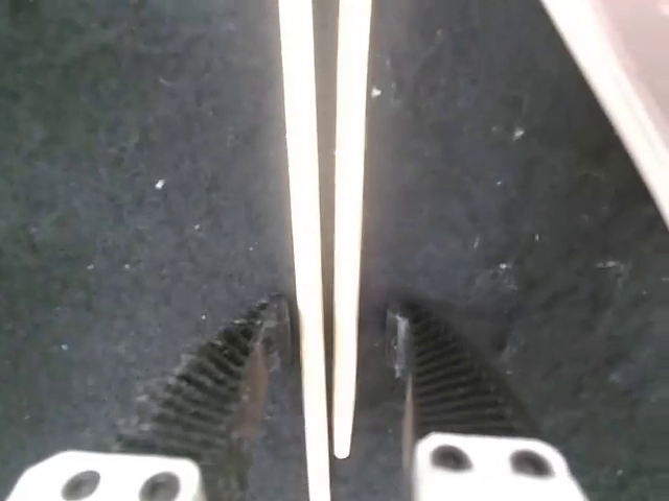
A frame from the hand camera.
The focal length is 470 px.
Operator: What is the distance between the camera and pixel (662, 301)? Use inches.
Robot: Estimated at 4.6 in.
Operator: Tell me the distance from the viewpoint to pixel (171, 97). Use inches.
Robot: It's 3.9 in away.
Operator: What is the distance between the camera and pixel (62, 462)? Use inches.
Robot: 3.0 in, roughly.
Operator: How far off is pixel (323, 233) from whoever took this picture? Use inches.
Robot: Estimated at 4.5 in.
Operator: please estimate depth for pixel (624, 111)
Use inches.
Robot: The camera is 3.9 in from pixel (624, 111).
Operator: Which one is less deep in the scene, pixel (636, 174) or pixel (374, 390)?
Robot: Pixel (636, 174) is the nearer one.
